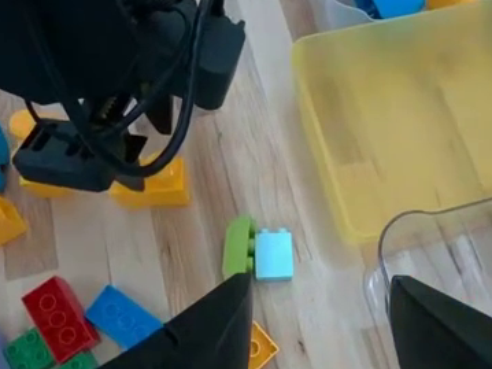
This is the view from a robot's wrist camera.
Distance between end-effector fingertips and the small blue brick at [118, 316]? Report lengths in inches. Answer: 12.0
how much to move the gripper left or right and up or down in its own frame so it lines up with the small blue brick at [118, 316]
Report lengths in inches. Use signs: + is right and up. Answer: [-5.8, -6.0]
